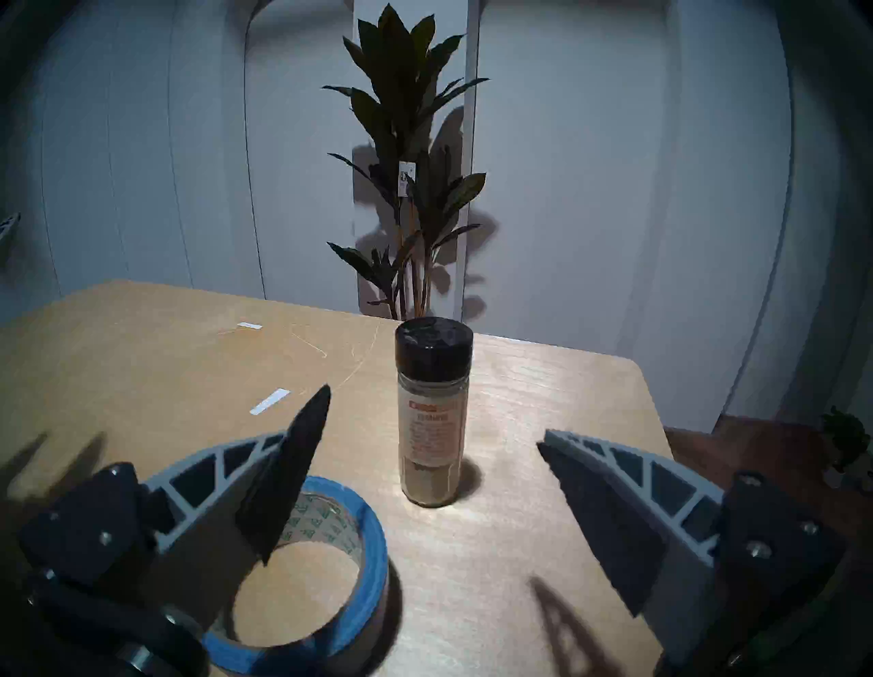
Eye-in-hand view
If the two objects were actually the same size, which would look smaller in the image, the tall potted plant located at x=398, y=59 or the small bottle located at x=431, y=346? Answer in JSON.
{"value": "the tall potted plant"}
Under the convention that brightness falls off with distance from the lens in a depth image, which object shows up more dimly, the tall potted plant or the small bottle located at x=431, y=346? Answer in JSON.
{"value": "the tall potted plant"}
